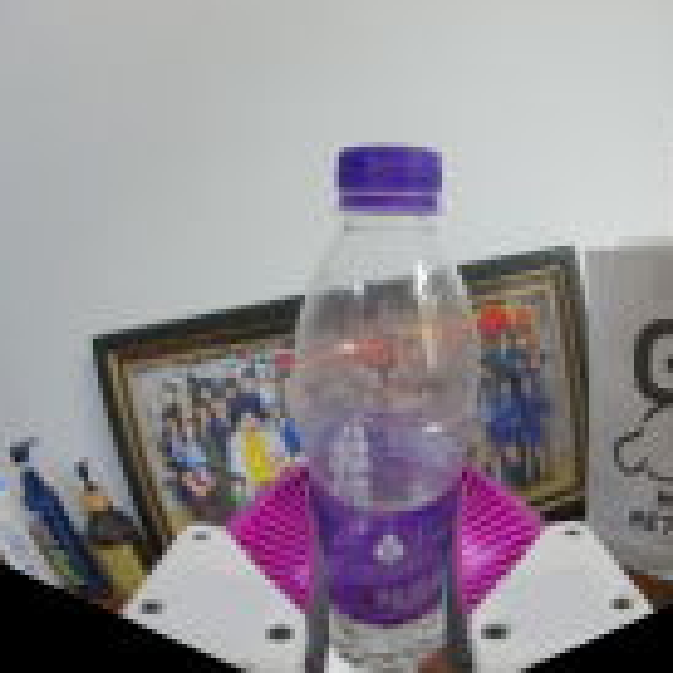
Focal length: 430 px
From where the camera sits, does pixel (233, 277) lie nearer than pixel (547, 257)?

Nope

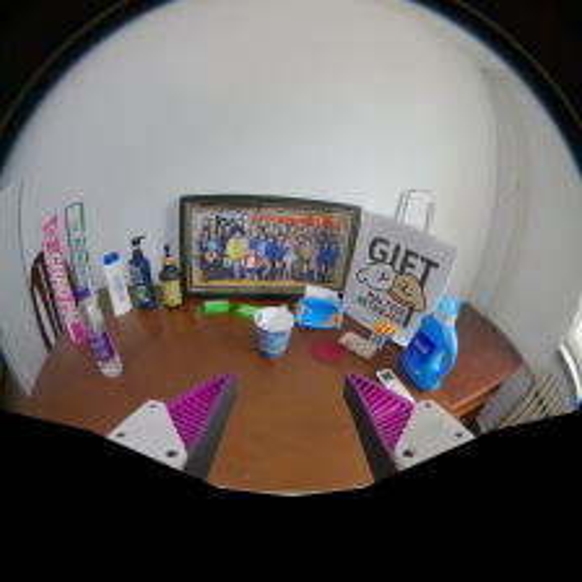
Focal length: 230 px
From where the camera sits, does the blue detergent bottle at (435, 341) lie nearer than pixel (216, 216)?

Yep

